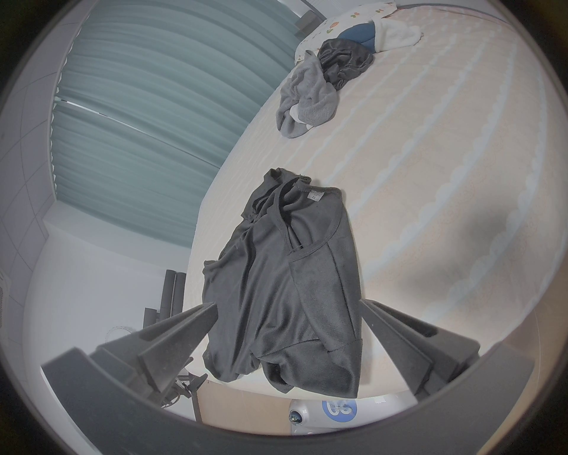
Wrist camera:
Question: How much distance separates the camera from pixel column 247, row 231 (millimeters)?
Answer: 349

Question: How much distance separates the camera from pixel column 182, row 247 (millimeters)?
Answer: 2398

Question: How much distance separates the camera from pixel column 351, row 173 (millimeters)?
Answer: 215

